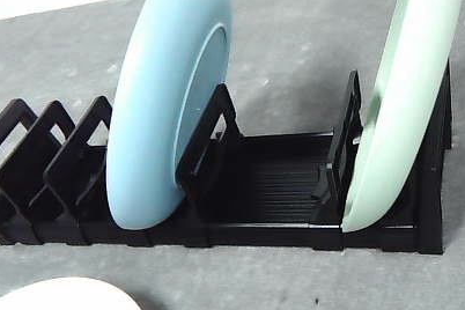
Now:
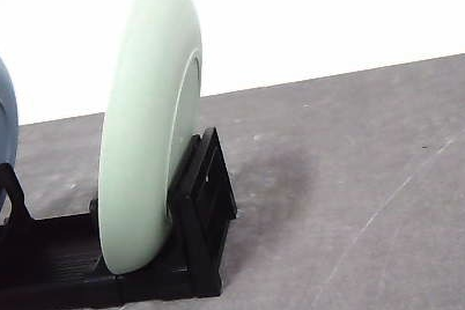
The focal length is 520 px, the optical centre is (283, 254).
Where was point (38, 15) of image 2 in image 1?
out of view
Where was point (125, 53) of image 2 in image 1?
[406, 38]
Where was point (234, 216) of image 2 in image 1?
[449, 146]
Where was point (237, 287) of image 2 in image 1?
[462, 246]
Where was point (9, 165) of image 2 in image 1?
[225, 87]
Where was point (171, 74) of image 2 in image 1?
[447, 49]
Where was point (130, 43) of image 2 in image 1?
[413, 25]
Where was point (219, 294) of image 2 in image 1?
[441, 252]
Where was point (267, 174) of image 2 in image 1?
out of view
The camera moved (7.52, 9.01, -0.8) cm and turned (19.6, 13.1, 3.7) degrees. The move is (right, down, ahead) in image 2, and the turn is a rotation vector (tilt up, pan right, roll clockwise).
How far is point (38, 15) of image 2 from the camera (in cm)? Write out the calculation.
Same point in image 1: out of view, so can't triangulate
Depth: about 71.4 cm
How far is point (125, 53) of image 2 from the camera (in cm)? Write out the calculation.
Same point in image 1: (406, 38)
Lens distortion: small
With the camera's turn undone = (406, 38) rotated by (-19.6, -13.1, -3.7) degrees = (272, 227)
Shift in y = 227 - 53 = 174 px
Pixels from centre = 227 - 254 = -27 px
Depth = (focal length * move down - pixels from centre * move ahead) / shift = (520 * 9.01 - (-27) * (-0.8)) / 174 = (4685.2 - 21.6) / 174 = 4663.6 / 174 = 26.8 cm
